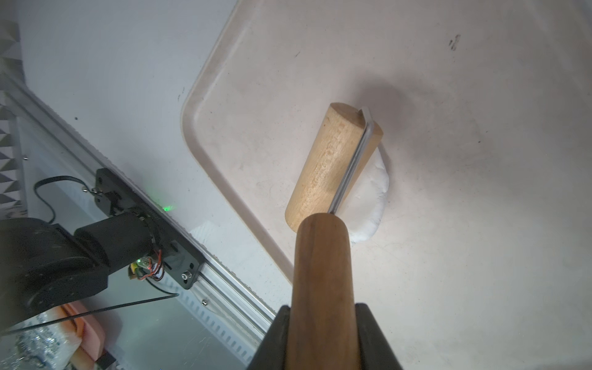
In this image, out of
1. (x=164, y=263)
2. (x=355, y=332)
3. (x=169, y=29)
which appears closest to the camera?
(x=355, y=332)

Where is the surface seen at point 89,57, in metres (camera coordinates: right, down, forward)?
(-0.251, -0.145, 0.243)

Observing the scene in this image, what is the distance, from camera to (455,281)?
0.578ft

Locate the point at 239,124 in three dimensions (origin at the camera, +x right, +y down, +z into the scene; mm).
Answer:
(-62, -60, 199)

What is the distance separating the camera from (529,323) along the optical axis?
0.167m

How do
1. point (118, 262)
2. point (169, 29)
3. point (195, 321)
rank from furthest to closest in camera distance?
point (195, 321) > point (118, 262) > point (169, 29)

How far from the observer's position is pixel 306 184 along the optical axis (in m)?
0.147

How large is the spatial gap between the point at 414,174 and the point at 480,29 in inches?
3.52

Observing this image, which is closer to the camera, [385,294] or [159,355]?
[385,294]

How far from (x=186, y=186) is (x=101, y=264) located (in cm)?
13.1

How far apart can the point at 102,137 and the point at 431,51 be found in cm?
38.4

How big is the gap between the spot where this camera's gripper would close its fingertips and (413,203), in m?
0.119

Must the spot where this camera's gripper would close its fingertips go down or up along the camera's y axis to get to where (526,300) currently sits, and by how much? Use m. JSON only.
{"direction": "down", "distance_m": 0.029}

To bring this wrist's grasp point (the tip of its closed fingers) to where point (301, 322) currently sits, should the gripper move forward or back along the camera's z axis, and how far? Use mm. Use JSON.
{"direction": "back", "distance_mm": 25}

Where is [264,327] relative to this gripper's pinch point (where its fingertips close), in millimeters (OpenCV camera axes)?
(-58, 122, 186)

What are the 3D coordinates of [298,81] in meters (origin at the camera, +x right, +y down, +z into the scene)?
(-0.005, -0.083, 0.169)

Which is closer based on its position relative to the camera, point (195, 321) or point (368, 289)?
point (368, 289)

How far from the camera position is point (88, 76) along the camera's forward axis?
0.252 meters

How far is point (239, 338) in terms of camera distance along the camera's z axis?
30.8 centimetres

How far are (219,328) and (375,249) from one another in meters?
0.277

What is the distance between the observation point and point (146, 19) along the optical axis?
202mm

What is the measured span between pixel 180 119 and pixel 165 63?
5.1 cm

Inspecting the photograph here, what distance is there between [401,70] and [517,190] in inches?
4.40

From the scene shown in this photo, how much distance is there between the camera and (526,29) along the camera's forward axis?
0.119m

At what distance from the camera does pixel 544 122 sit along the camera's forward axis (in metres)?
0.129

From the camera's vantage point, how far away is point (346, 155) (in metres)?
0.129

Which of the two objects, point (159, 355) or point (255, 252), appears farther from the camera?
point (159, 355)
